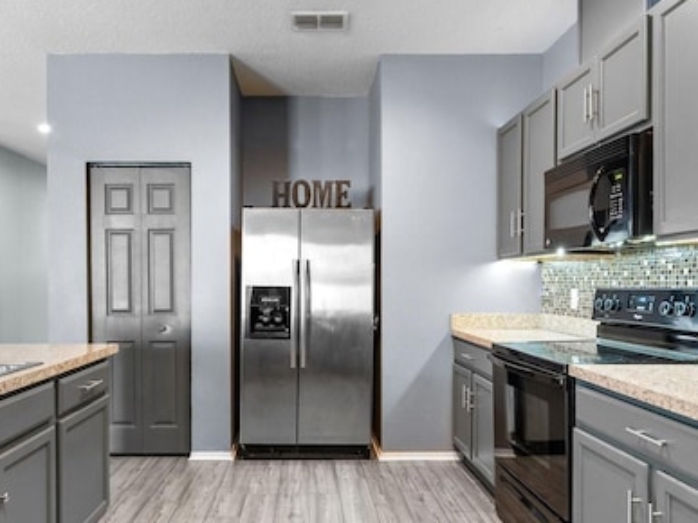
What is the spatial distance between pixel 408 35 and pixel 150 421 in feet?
10.3

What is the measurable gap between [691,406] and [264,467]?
9.00 ft

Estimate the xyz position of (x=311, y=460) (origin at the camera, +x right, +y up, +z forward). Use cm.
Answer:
(-26, -136, 372)

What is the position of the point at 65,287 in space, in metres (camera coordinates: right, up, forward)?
(-1.97, -0.18, 3.72)

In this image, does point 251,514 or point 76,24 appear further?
point 76,24

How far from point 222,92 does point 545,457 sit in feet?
9.92

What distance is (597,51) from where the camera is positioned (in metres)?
2.60

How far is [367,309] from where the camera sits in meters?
3.78

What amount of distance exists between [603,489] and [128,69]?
372 cm

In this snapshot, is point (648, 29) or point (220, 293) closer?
point (648, 29)

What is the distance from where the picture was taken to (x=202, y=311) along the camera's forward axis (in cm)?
378

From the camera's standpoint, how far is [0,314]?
6.38 m

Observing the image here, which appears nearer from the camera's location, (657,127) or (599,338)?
(657,127)

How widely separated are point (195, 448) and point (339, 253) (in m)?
1.68

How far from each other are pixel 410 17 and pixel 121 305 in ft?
8.83

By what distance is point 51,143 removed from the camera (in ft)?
12.3

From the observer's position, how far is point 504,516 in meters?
2.74

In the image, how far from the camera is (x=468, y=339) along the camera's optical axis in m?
3.48

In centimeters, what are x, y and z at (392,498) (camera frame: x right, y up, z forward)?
(24, -134, 309)

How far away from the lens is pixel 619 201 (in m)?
2.33

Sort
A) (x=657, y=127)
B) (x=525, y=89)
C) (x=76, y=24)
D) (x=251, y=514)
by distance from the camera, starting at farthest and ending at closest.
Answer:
(x=525, y=89) > (x=76, y=24) > (x=251, y=514) > (x=657, y=127)

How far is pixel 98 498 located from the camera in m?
2.44

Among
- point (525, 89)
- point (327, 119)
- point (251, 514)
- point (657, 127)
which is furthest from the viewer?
point (327, 119)
